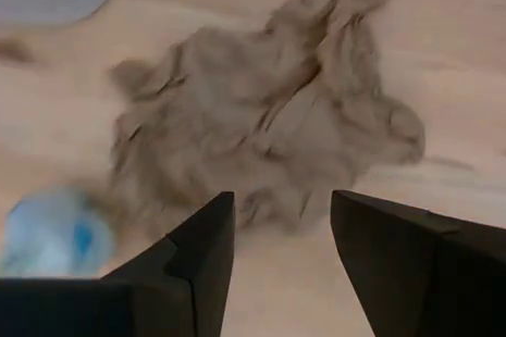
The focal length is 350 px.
As pictured, is the small blue scrap to the right or the left of the gripper fingers? -> left
Which way must the brown crumpled paper at 270,109 move to reach the small blue scrap, left or right? -> left
Does the brown crumpled paper at 270,109 need to move down or up in the image so that it reaches the small blue scrap? -> down
